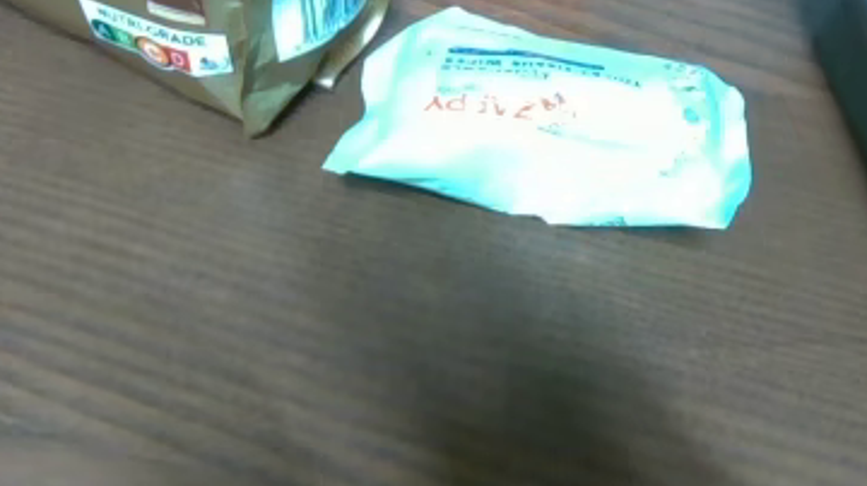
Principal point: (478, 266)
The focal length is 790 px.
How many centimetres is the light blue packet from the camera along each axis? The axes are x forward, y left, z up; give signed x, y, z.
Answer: 23.4, -2.8, 4.0
